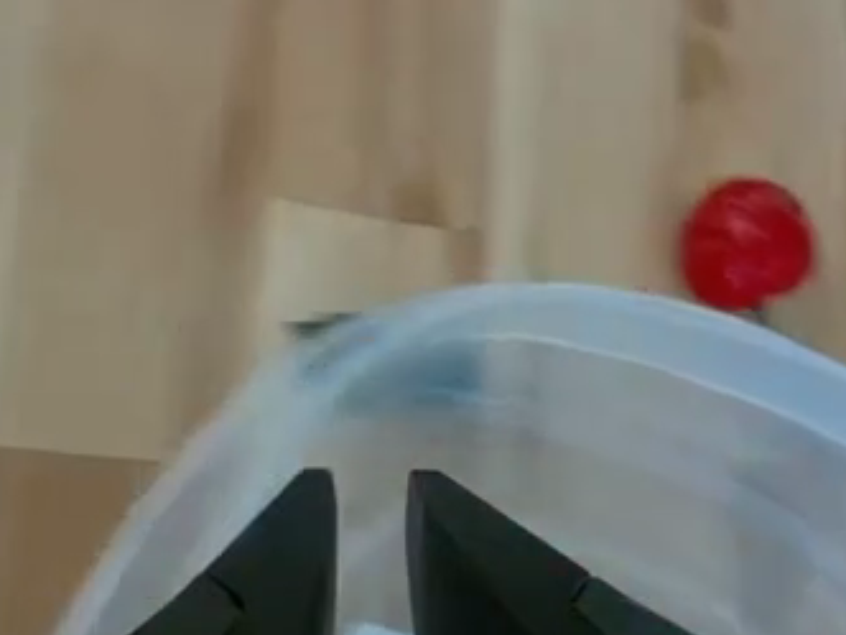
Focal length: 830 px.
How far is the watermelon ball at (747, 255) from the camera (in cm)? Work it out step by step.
True size ≈ 2.7 cm
Edges: (747, 179), (747, 309)
Apparent size = 309 − 179 = 130 px
Depth = focal length × true size / apparent size = 830 × 2.7 / 130 = 17.2 cm
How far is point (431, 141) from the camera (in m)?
0.16
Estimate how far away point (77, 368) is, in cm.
14.0
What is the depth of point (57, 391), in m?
0.14
